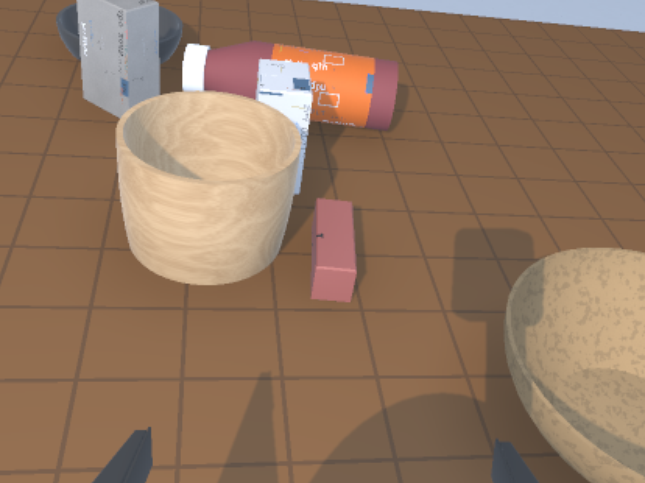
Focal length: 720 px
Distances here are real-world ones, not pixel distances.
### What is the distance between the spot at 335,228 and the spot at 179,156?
0.092m

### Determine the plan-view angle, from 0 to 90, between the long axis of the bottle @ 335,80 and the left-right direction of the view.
2 degrees

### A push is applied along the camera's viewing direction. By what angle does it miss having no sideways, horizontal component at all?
52 degrees

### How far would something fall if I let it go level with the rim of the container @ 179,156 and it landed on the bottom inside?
0.053m

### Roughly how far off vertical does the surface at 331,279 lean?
0 degrees

